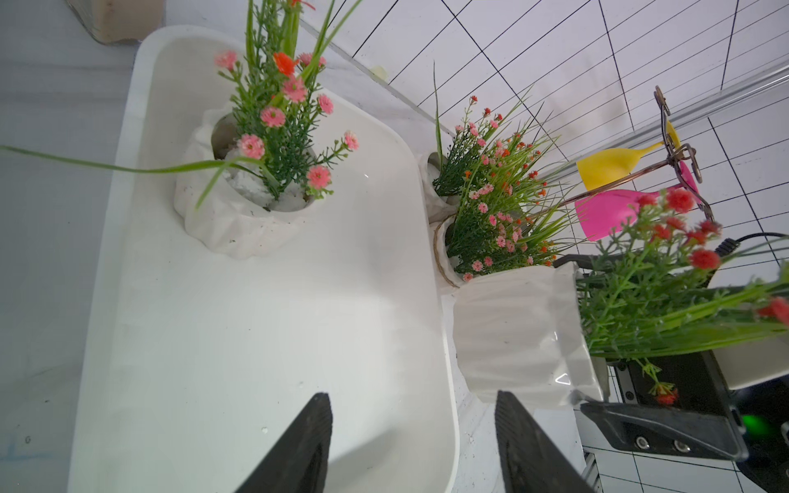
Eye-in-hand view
fingers to the potted gypsophila near [512, 332] forward along the gripper's axis ... 0.072 m.
the storage box near [255, 341] distance along gripper axis ... 0.104 m.
left or right from the jaws to the potted gypsophila near [512, 332] ... Right.
